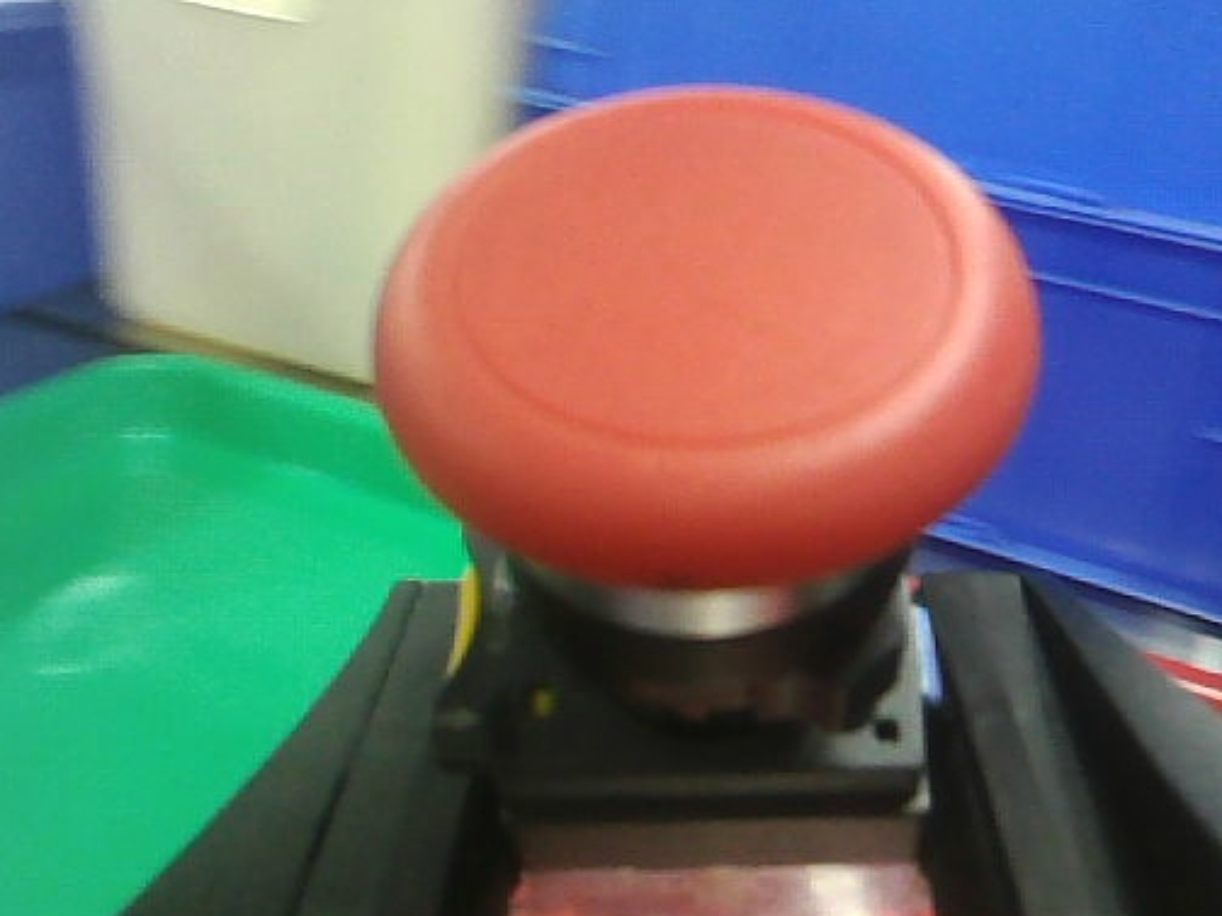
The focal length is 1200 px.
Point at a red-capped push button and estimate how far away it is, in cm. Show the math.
Pixel: (710, 334)
Edge pixels: (380, 338), (1038, 338)
Size in pixels = 1038 − 380 = 658 px
Actual size ≈ 4.4 cm
Distance = focal length × actual size / size in pixels = 1200 × 4.4 / 658 = 8.0 cm
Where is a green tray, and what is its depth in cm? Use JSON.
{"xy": [180, 533], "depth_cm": 48.6}
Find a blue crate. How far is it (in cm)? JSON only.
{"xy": [15, 161], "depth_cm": 64.6}
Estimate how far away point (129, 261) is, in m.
0.643
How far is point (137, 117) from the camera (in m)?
0.604
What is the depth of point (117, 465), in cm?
52.6
